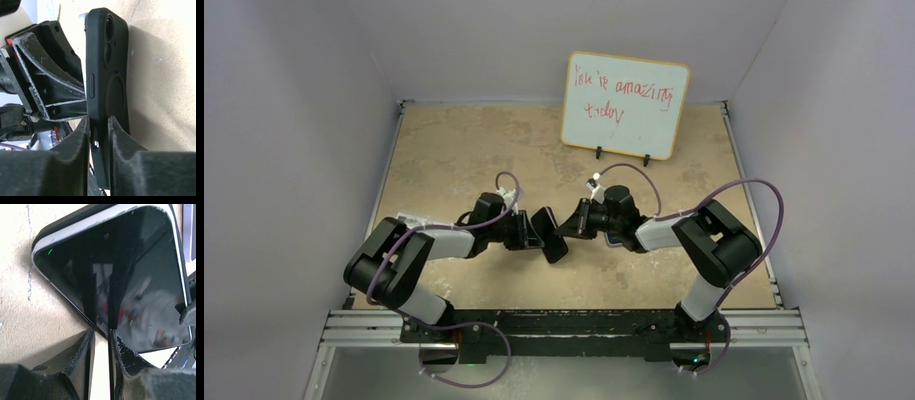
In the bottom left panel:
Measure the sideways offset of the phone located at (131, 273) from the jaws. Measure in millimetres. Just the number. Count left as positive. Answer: -19
